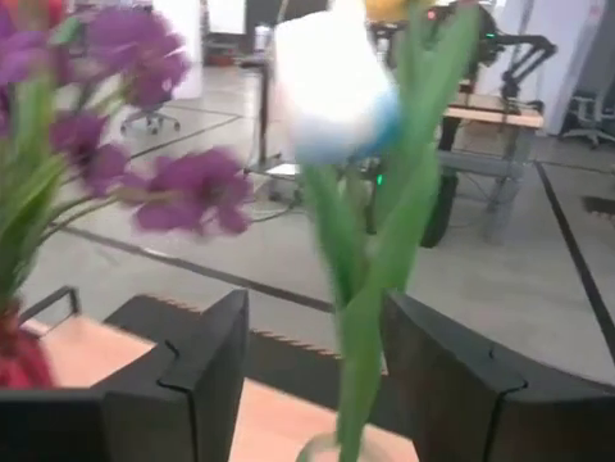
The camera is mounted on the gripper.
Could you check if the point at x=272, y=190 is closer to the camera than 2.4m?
no
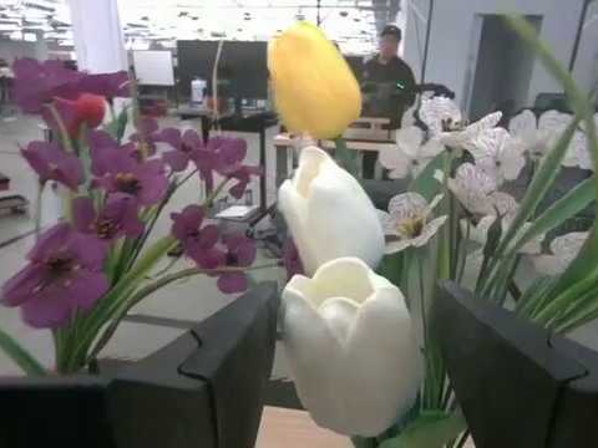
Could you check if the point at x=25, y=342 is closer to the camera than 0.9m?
no
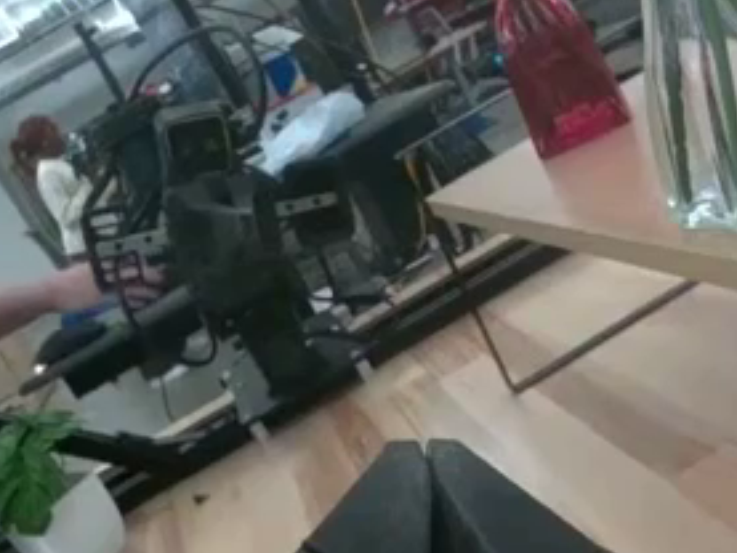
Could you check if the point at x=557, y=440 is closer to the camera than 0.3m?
no
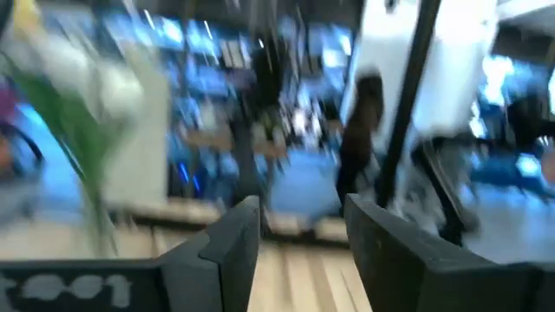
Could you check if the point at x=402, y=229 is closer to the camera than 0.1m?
yes
